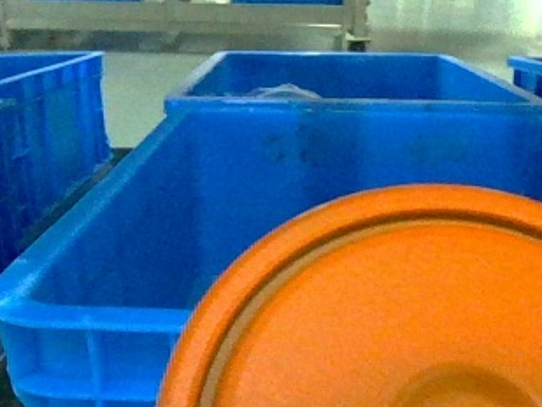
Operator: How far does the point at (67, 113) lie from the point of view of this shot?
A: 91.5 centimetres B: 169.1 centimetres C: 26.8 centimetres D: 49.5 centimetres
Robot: A
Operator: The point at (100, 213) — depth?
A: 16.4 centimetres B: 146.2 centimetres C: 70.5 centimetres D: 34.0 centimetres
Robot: D
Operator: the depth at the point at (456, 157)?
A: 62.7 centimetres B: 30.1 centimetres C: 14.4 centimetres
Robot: A
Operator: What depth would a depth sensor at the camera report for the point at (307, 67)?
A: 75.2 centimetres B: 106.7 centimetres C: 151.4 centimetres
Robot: B
